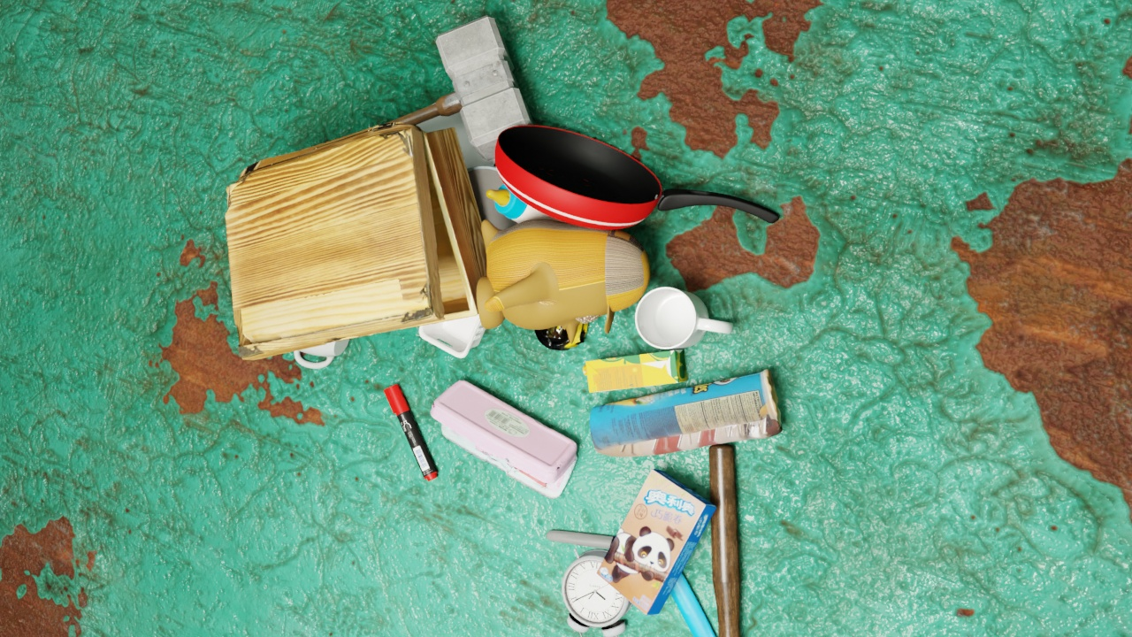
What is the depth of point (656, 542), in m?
0.972
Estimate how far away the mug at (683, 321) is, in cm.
99.5
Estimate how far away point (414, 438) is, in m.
1.151
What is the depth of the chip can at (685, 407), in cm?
100.4
